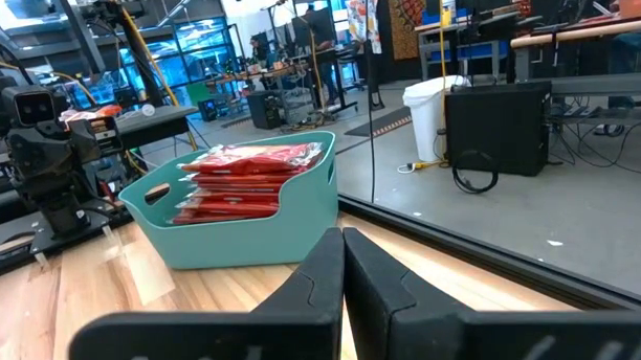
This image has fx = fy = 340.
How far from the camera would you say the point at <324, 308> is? 5.9 cm
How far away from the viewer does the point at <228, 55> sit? 498.3 cm
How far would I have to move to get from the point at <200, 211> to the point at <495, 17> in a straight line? 260.4 cm
